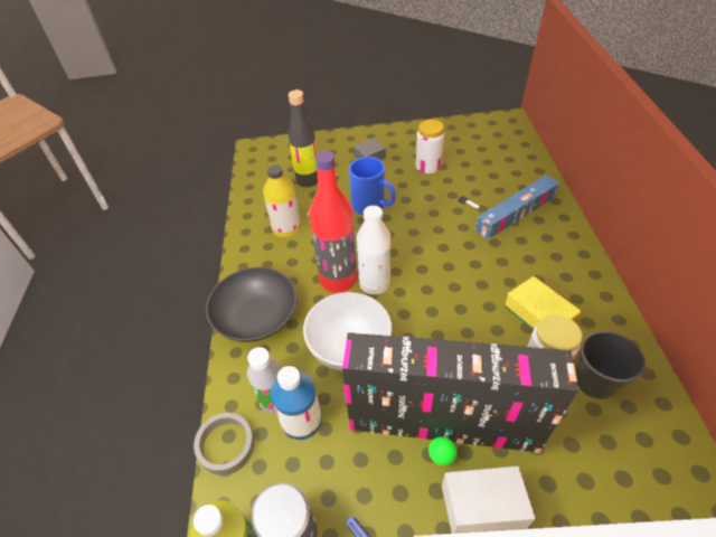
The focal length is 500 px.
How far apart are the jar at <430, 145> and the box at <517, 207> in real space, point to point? 24.0 cm
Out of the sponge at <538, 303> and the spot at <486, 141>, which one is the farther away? the spot at <486, 141>
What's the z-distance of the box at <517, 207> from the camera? 105.8 cm
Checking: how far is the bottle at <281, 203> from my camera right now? 101.4 cm
